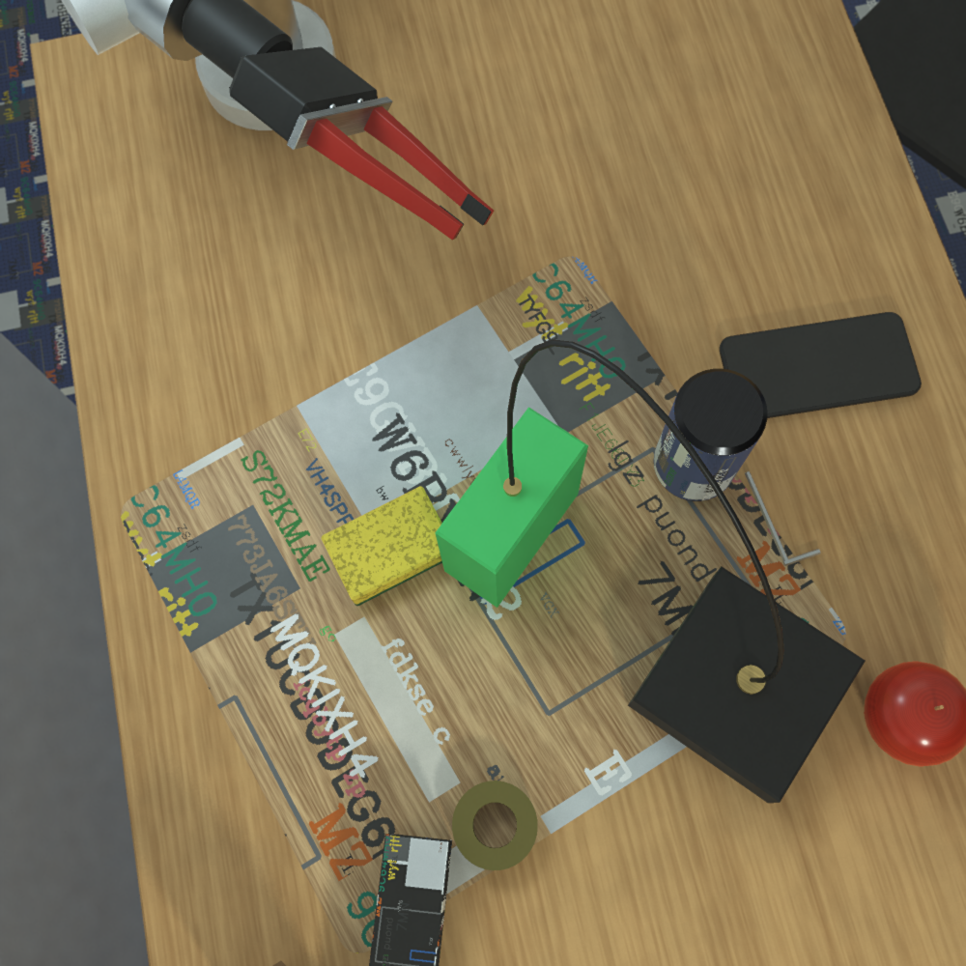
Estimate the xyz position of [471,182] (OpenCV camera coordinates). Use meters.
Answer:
(-0.010, -0.269, 0.962)

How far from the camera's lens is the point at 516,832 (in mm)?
777

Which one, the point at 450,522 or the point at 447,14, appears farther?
the point at 447,14

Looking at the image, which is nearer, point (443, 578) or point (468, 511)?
point (468, 511)

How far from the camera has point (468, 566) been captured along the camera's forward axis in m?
0.77

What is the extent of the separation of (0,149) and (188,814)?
1.69 meters

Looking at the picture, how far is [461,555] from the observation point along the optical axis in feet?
2.47

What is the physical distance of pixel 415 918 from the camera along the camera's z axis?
2.437 ft

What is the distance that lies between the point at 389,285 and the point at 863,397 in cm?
40.8

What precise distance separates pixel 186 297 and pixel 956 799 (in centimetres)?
73.7

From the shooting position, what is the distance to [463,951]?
2.530 feet

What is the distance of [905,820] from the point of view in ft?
2.60

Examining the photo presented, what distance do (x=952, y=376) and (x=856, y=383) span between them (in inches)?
3.32

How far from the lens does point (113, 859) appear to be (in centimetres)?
147.2

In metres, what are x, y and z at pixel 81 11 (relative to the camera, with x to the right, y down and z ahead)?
(-0.256, -0.301, 0.688)

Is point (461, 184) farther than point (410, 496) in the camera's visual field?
No

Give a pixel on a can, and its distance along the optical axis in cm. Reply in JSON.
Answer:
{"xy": [714, 430], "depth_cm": 75.7}

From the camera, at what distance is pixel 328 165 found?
971 mm
